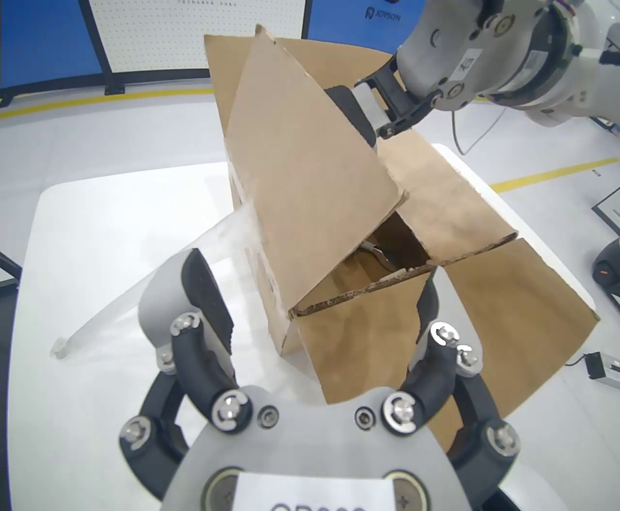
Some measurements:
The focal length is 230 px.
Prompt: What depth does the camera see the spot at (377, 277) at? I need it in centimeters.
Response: 39.1 centimeters

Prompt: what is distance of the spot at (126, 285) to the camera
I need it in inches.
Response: 12.5 inches

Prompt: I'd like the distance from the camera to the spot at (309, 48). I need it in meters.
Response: 0.296 meters

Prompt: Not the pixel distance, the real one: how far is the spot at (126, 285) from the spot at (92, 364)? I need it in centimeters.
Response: 10.5 centimeters

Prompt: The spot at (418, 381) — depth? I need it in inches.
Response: 2.8 inches

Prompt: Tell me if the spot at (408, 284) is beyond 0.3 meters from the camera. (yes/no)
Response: no

